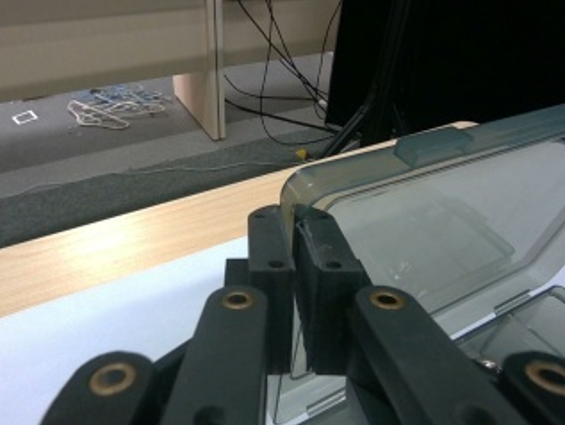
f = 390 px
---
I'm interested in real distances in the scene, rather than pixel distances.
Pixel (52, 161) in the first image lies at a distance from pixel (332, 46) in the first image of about 1.28 meters.
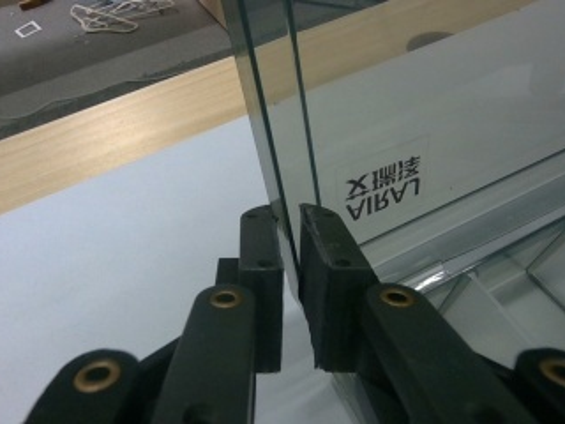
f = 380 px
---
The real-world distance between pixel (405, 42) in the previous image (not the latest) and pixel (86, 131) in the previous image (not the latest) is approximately 1.42 meters.
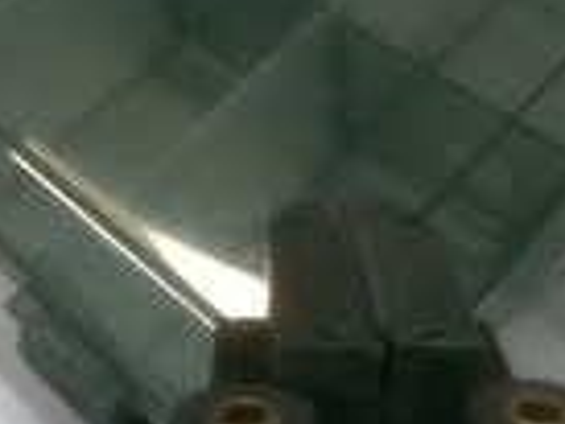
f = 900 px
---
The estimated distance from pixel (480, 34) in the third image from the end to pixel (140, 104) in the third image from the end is 1.57 meters.
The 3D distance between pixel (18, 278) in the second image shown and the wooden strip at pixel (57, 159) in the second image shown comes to 0.10 meters.
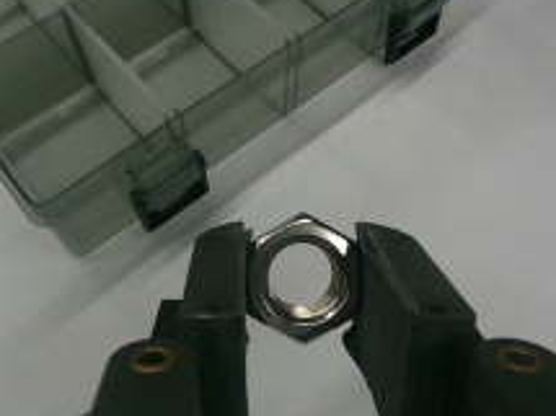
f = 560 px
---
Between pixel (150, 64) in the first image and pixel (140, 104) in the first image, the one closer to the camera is pixel (150, 64) in the first image.
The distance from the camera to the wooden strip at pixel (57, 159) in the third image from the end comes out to 0.25 meters.
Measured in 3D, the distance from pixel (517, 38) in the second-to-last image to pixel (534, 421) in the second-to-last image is 0.14 meters.
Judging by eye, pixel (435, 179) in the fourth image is 0.21 meters from the camera.
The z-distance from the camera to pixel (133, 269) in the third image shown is 0.14 meters.
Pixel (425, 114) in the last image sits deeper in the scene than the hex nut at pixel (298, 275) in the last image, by 0.03 meters.
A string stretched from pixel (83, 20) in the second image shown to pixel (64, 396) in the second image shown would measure 2.05 meters.
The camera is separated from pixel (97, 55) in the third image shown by 0.19 meters.
